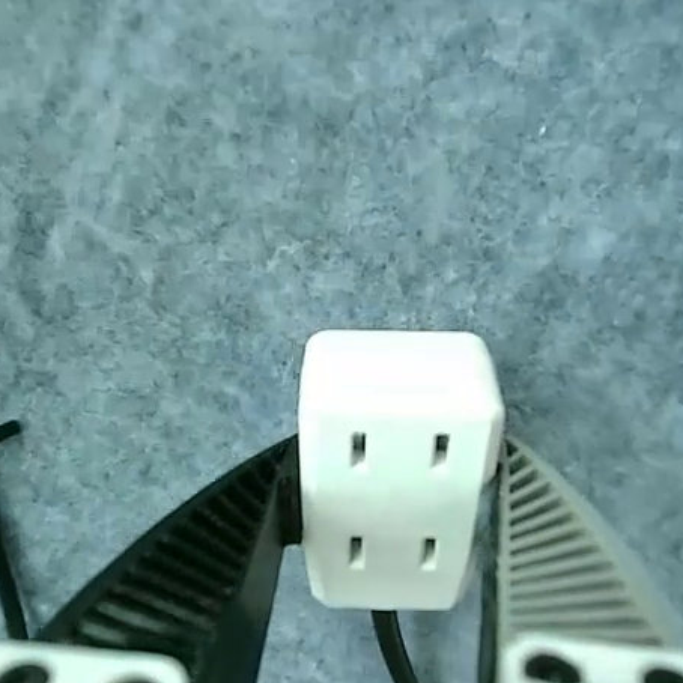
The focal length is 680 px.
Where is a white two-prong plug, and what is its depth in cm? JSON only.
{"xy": [399, 406], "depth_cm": 10.7}
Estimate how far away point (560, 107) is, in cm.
11.4
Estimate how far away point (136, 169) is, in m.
0.126
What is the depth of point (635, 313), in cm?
12.5
